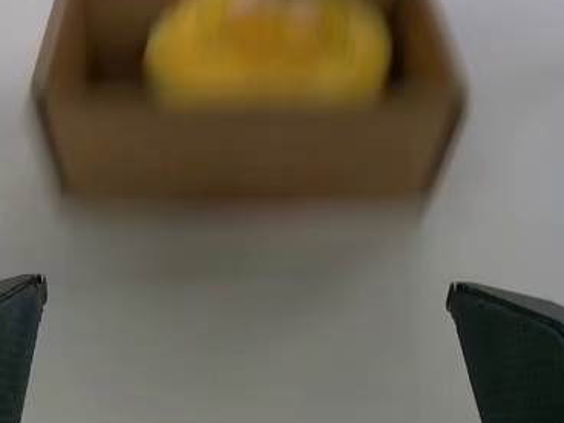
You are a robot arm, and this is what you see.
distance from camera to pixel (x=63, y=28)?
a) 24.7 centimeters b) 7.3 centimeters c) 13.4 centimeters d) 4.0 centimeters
a
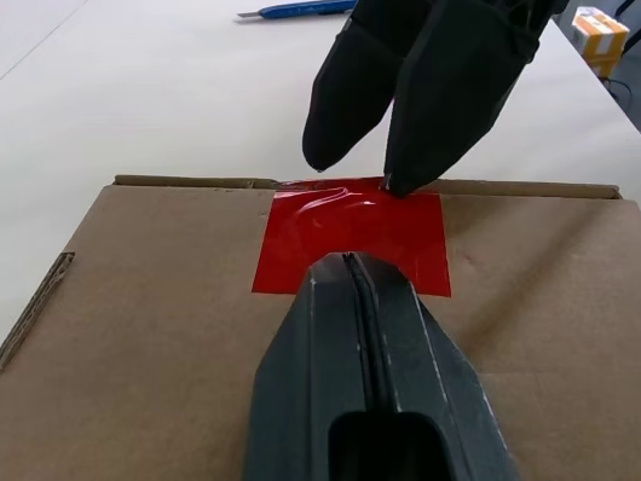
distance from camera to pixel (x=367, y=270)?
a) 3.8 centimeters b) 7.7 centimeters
b
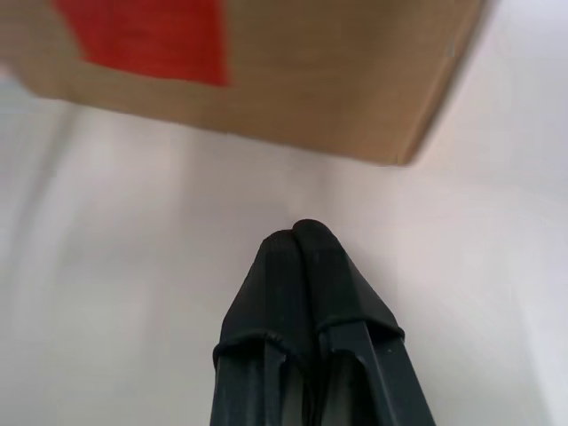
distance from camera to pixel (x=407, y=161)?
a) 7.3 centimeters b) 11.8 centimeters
b
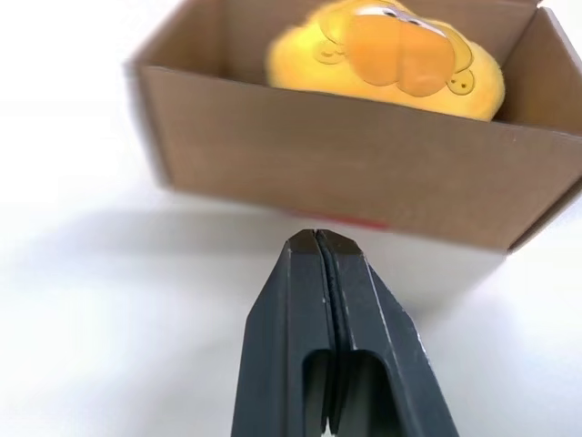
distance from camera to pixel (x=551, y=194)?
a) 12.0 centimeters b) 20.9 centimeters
a
